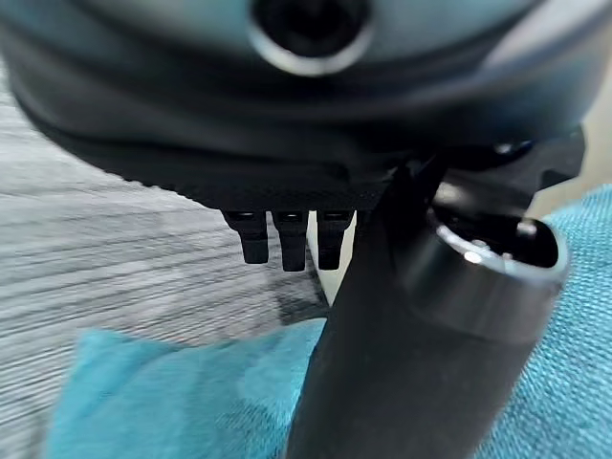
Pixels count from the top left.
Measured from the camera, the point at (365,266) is 62 mm away.
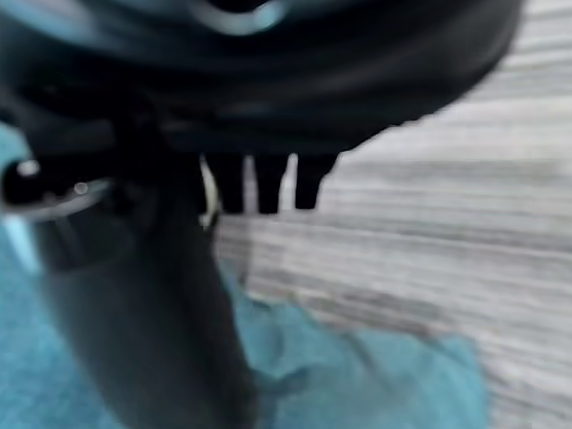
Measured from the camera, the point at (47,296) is 59 mm away.
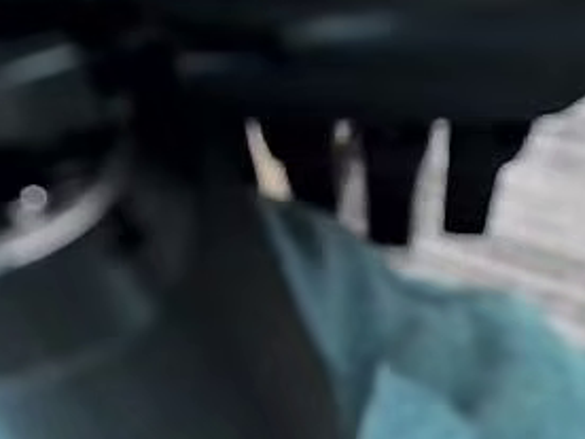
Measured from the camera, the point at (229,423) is 74 mm away.
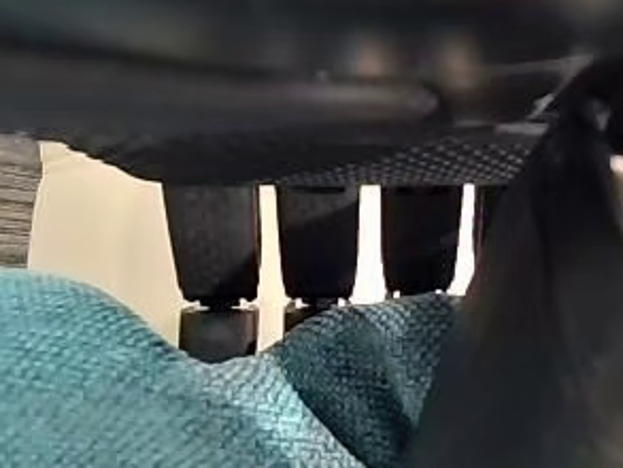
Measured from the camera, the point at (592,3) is 50 mm away.
